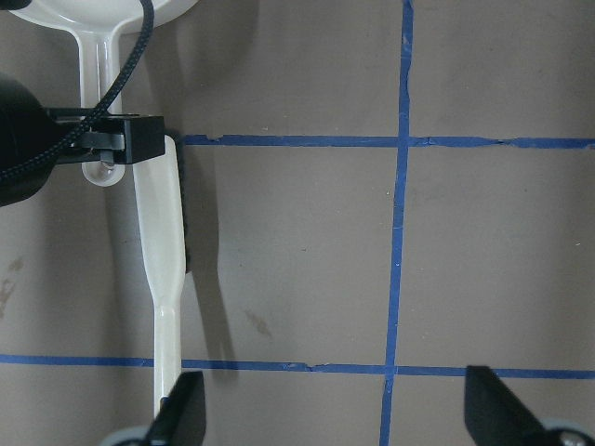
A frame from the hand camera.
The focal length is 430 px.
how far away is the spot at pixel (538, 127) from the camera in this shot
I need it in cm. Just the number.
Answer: 41.4
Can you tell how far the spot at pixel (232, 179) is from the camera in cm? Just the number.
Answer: 43.2
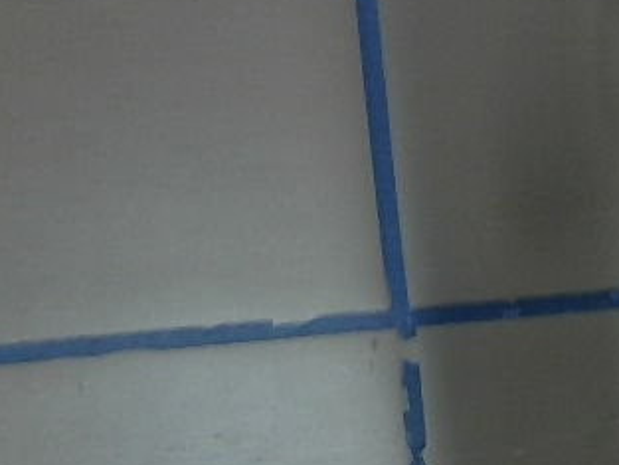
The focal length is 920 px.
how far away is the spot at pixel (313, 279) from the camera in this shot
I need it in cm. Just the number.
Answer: 44.4
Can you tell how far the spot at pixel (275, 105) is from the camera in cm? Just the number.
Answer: 44.0
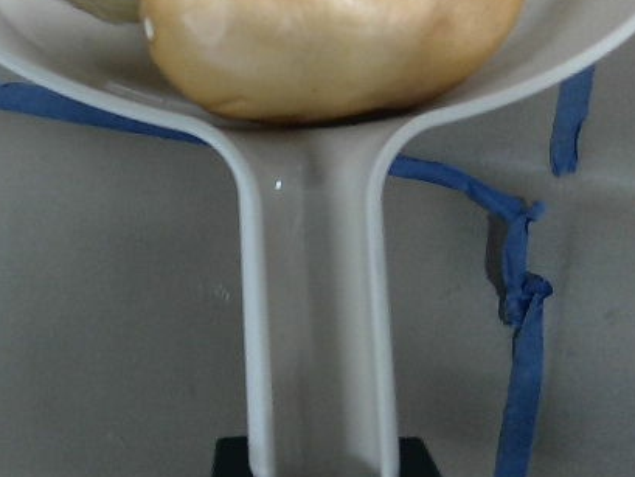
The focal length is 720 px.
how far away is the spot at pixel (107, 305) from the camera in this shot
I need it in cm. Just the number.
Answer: 22.8
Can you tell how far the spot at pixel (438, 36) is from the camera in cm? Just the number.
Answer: 17.1
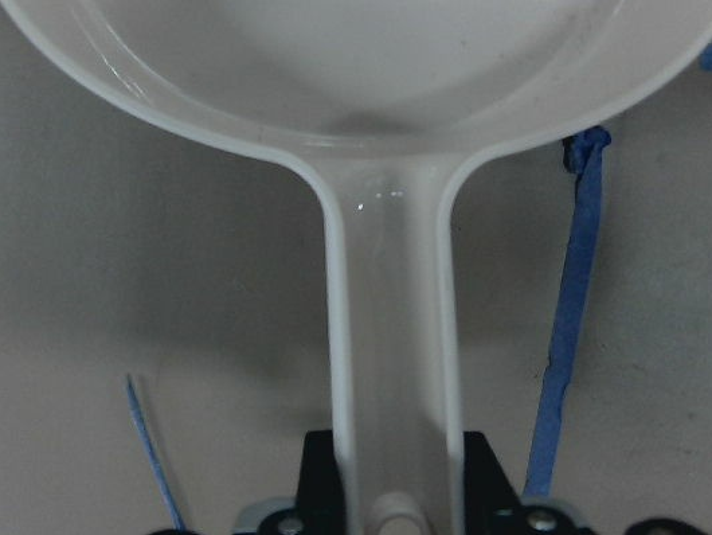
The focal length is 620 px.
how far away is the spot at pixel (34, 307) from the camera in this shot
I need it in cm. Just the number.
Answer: 23.6
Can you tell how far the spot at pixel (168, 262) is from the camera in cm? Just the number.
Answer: 23.4
